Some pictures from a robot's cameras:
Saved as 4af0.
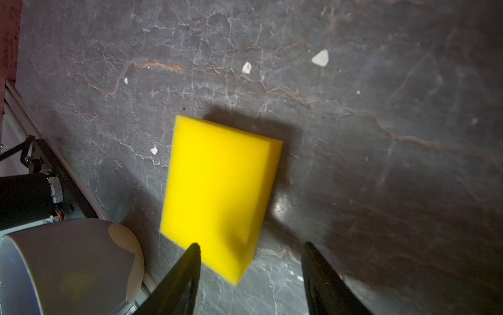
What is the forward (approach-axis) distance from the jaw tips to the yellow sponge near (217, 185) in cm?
2.6 centimetres ahead.

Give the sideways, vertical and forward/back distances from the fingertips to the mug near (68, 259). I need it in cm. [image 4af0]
Looks like 13.3 centimetres left, 3.8 centimetres down and 2.4 centimetres forward.

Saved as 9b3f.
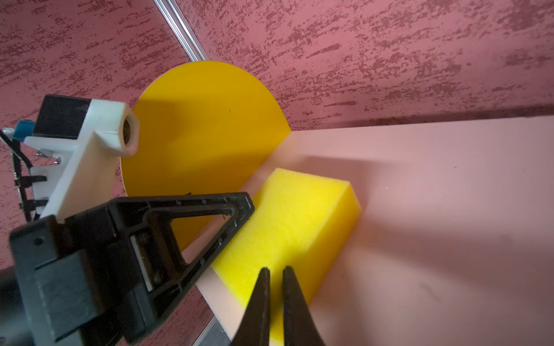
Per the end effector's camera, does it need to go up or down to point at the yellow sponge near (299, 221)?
Looks like up.

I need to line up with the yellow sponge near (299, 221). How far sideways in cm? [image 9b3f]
Roughly 1.7 centimetres right for the yellow sponge near (299, 221).

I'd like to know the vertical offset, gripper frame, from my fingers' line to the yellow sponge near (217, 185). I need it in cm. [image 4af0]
2.3 centimetres up relative to the gripper axis.

